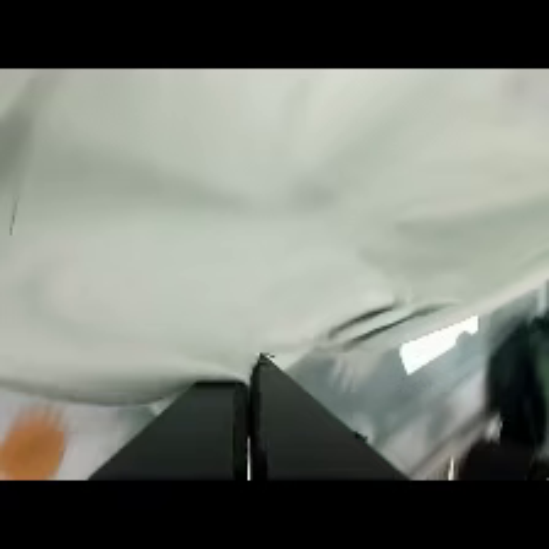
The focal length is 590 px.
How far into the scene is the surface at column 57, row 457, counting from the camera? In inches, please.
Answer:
11.8 in
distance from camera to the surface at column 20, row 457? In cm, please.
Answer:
29.1 cm
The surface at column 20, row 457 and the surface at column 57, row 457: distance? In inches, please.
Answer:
0.7 in
